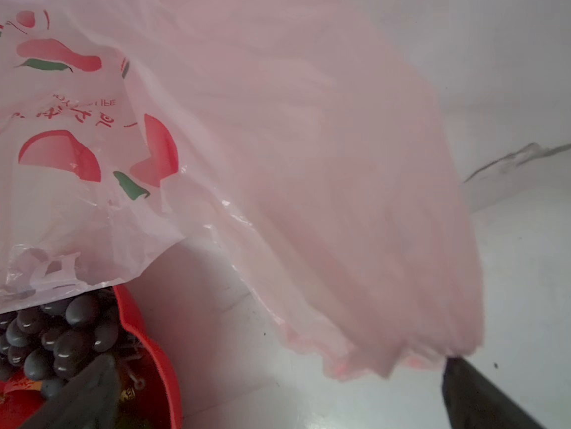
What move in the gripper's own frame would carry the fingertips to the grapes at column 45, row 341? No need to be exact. left 15 cm, down 9 cm, forward 8 cm
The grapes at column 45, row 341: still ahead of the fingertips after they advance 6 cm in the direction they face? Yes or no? yes
